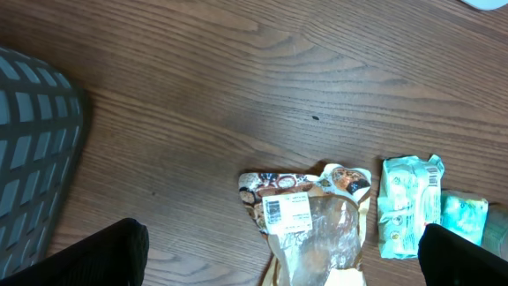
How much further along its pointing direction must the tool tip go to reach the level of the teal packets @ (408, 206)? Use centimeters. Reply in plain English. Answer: It's 19 cm.
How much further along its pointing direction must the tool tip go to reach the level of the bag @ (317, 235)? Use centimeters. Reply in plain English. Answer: It's 16 cm.
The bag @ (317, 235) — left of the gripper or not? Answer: nope
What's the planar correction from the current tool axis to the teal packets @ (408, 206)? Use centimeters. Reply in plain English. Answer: Shift 15 cm right and 15 cm down.
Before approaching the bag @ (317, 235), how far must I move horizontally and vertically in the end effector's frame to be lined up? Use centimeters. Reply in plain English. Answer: It's 4 cm right and 16 cm down.
